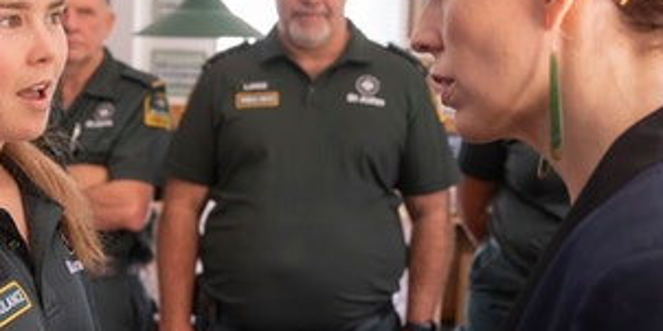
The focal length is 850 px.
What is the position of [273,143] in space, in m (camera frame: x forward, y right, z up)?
(2.14, -0.15, 0.06)

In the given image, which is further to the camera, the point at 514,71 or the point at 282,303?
the point at 282,303

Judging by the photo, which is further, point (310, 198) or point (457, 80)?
point (310, 198)

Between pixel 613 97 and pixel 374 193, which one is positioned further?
pixel 374 193

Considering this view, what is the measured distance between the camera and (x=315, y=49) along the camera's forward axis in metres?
2.21

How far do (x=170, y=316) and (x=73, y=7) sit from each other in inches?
35.6

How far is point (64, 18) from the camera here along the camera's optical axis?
2324mm

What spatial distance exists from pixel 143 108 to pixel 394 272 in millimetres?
846

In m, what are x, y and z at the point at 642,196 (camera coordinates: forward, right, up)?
(0.67, 0.24, -0.02)

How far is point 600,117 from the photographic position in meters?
0.76

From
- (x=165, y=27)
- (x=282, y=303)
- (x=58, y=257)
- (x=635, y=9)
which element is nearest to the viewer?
(x=635, y=9)

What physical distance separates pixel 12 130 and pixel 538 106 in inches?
27.3

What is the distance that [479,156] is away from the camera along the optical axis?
2.36 m

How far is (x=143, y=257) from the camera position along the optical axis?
8.18ft

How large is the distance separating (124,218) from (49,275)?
1097 mm

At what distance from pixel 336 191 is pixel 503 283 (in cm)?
52

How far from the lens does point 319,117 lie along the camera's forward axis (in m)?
2.16

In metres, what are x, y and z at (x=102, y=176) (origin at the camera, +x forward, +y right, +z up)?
(2.30, -0.63, -0.03)

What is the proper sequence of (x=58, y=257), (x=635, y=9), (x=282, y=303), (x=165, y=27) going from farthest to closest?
(x=165, y=27), (x=282, y=303), (x=58, y=257), (x=635, y=9)

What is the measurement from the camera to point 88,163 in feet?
7.61

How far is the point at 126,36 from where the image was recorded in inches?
276

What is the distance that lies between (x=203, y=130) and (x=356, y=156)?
0.41 m

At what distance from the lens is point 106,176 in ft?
7.58
